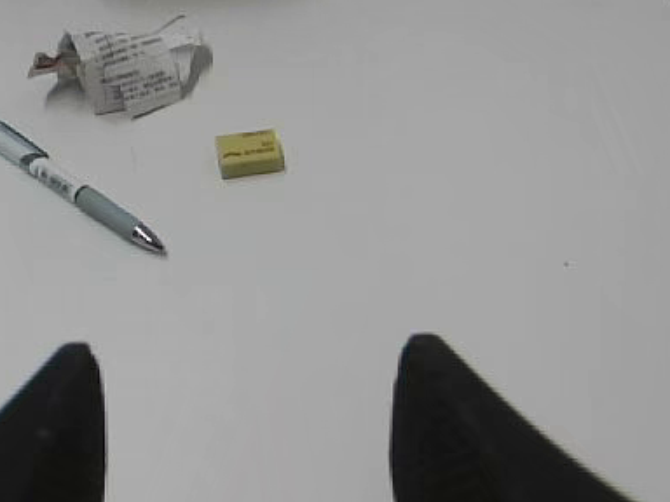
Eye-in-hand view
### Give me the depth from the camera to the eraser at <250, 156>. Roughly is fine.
43 cm

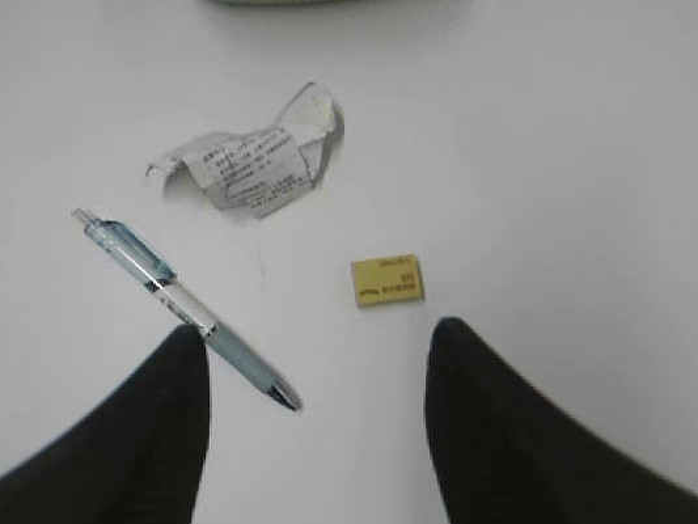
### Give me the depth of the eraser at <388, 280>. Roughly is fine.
31 cm

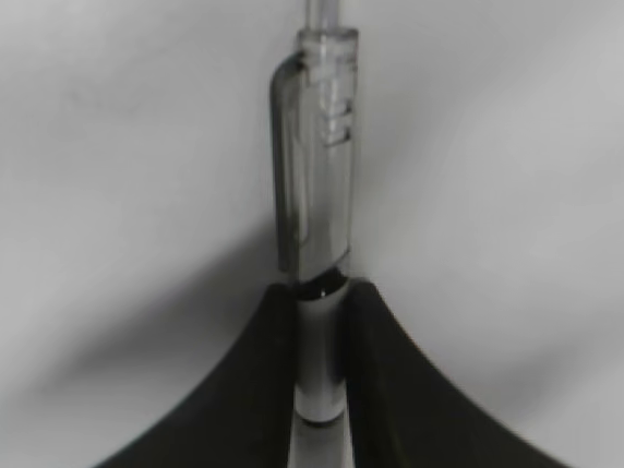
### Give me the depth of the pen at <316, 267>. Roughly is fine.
11 cm

